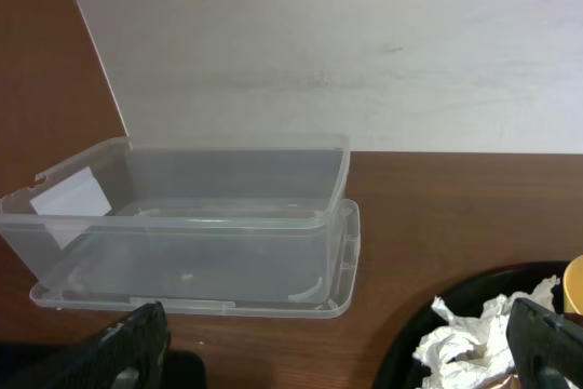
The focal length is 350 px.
What's the sideways correction so the jaws line up with the black tray at column 526, row 273?
Roughly 170 mm to the right for the black tray at column 526, row 273.
Gripper-to-paper at column 463, row 350 alignment offset, please.
79 mm to the right and 115 mm down in the gripper frame.
